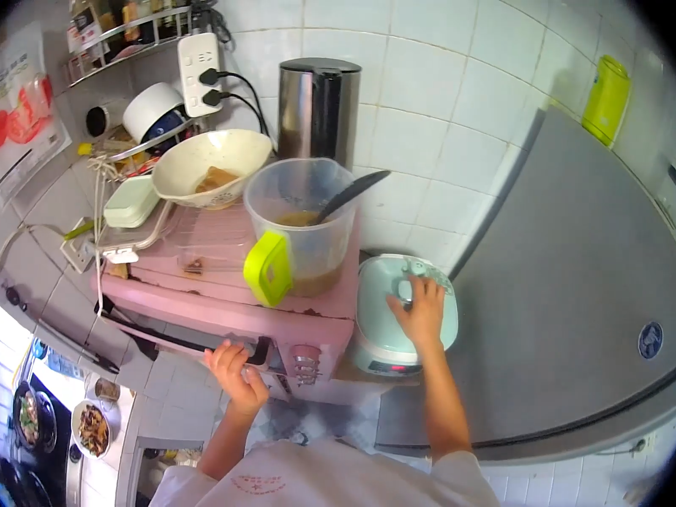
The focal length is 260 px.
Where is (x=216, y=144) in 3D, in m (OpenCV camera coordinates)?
(-0.211, -0.195, 0.395)

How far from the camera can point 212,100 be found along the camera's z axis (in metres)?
0.379

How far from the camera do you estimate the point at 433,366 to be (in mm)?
402

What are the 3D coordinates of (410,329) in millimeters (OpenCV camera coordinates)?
(132, 136, 447)

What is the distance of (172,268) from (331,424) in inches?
47.55

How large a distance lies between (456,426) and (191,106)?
0.740 m

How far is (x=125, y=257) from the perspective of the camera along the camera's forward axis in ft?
0.973

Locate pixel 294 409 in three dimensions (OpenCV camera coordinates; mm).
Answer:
(-220, 814, 1175)

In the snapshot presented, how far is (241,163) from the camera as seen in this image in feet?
1.367

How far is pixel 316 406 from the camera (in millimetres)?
1208

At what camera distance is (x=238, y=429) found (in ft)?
1.073

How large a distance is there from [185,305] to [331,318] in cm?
23.0

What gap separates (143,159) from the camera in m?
0.397

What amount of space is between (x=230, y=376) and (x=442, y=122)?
0.598 m

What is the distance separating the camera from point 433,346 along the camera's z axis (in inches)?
16.72

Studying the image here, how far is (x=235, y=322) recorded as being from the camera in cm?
35.6

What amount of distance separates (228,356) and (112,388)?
1.944ft

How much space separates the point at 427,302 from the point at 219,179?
1.424 ft
